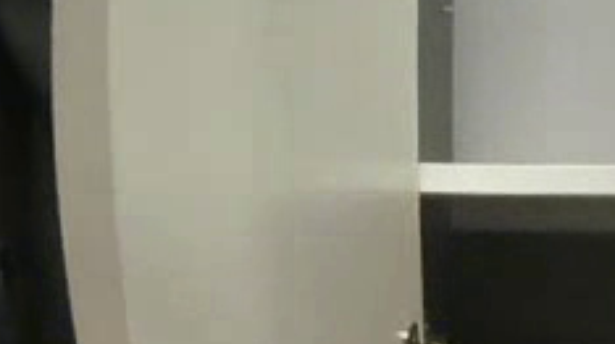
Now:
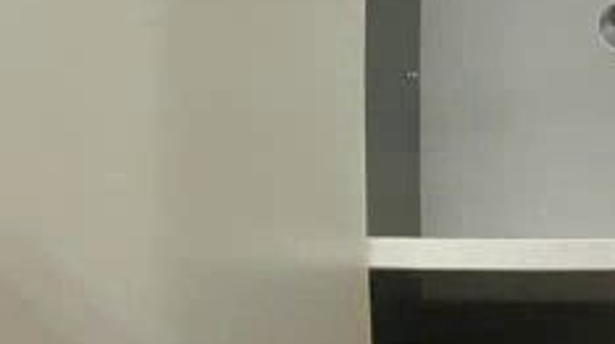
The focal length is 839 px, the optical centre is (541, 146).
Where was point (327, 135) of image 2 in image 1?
[384, 67]
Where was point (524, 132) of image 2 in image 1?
[555, 63]
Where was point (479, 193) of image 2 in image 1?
[512, 120]
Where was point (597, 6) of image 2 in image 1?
out of view
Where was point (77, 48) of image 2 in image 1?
out of view
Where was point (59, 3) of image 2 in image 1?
out of view
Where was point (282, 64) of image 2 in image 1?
out of view
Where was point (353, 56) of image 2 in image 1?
out of view
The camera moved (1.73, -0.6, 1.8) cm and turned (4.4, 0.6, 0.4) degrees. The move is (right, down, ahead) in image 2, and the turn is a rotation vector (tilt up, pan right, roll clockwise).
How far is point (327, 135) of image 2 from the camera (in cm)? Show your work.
In image 1: (384, 67)
Lens distortion: too large to triangulate
Estimated depth ≈ 33.0 cm
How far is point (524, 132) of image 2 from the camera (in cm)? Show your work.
In image 1: (555, 63)
Lens distortion: too large to triangulate
Estimated depth ≈ 63.6 cm
